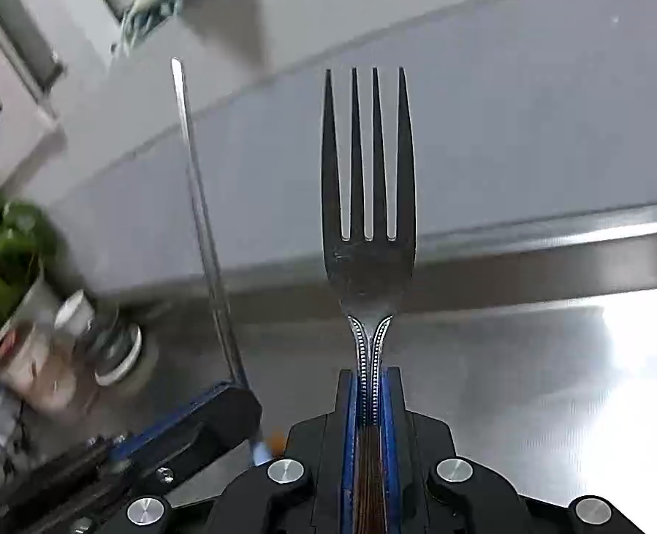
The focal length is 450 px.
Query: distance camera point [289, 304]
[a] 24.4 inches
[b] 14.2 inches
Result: b
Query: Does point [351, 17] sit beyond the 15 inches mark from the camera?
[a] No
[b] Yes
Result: a
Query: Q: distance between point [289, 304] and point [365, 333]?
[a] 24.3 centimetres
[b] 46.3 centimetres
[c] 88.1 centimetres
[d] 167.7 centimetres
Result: a
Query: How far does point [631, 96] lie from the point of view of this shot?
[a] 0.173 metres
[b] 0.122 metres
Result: a
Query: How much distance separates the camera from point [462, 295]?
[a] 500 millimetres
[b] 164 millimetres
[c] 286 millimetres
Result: c
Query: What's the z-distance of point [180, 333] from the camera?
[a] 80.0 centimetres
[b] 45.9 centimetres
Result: b
